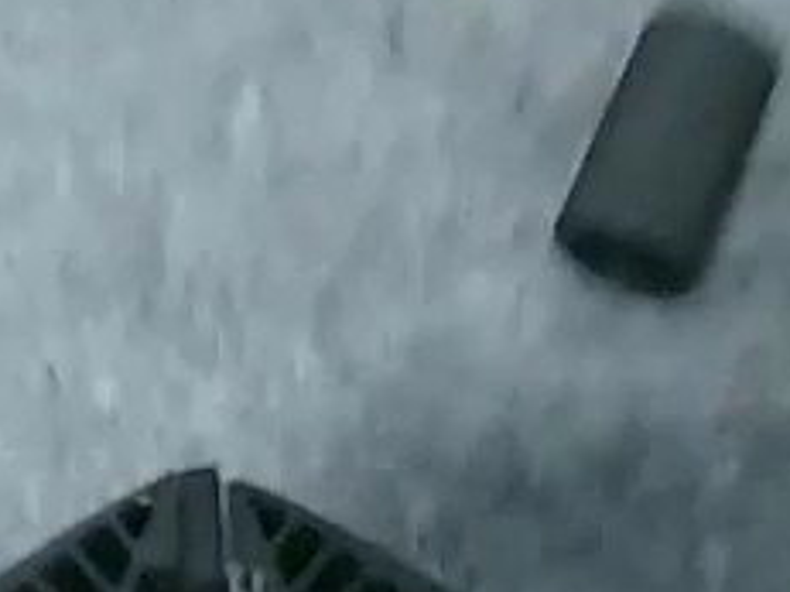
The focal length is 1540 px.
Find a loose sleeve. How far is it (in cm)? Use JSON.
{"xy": [665, 148], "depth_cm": 18.2}
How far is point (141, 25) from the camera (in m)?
0.21
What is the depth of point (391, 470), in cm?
18.2
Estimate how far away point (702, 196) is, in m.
0.18
